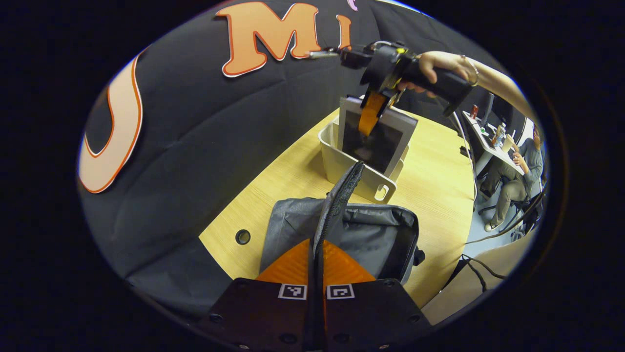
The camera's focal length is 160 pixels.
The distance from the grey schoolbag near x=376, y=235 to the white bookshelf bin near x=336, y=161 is 0.254 m.
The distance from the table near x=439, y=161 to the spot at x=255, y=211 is 0.765 m.
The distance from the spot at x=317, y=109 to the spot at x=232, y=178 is 0.497 m.
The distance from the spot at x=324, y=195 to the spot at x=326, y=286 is 0.438 m.
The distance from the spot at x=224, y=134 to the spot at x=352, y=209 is 0.405 m.
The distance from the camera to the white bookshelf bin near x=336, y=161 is 0.411 m.
